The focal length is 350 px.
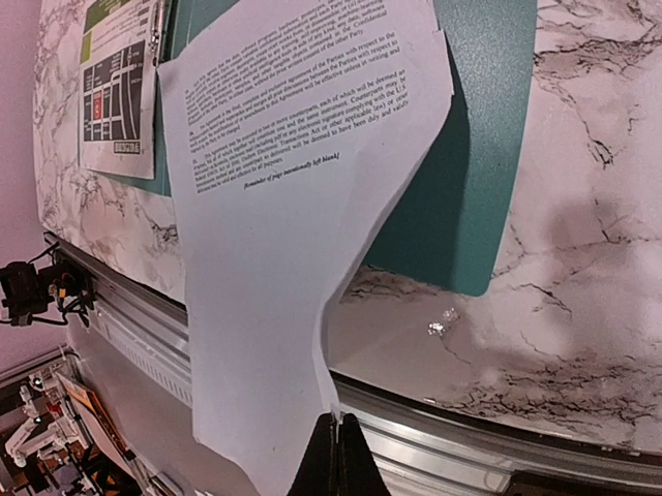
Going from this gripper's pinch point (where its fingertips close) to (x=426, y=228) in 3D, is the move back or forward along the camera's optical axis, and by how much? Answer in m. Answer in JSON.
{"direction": "forward", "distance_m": 0.075}

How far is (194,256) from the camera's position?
26.4cm

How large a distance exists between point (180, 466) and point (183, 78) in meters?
0.58

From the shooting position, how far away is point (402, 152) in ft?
0.53

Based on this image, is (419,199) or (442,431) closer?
(419,199)

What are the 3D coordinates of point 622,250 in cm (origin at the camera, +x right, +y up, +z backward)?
(12.9, -0.2, -12.0)

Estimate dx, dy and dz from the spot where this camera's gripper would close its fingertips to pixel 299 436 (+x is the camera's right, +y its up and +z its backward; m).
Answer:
(-0.027, -0.094, -0.152)

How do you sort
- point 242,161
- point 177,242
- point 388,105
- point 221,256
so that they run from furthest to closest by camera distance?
point 177,242
point 221,256
point 242,161
point 388,105

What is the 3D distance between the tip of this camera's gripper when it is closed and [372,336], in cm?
10.8

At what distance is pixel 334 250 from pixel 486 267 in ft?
0.27

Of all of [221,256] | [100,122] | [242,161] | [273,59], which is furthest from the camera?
[100,122]

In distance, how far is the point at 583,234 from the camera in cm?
12.9

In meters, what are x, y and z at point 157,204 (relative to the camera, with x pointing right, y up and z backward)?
(-0.154, 0.037, -0.283)

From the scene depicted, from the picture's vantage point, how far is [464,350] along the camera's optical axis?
6.75 inches

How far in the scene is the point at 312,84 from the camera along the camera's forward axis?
0.18 meters

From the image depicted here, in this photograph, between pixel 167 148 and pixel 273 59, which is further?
pixel 167 148

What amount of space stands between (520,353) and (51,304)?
34.22 inches

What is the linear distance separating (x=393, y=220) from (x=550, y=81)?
10.3 centimetres

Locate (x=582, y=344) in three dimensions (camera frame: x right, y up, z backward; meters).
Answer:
(0.122, -0.048, -0.137)

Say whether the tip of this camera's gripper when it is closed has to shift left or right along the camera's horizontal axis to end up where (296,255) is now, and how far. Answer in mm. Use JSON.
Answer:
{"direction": "left", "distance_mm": 23}

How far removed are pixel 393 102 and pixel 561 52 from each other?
3.29 inches

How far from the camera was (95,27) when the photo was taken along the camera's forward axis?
11.62 inches

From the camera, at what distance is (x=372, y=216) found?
0.18 meters

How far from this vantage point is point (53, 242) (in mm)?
564

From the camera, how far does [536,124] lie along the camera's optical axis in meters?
0.13

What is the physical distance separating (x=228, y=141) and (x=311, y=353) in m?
0.15
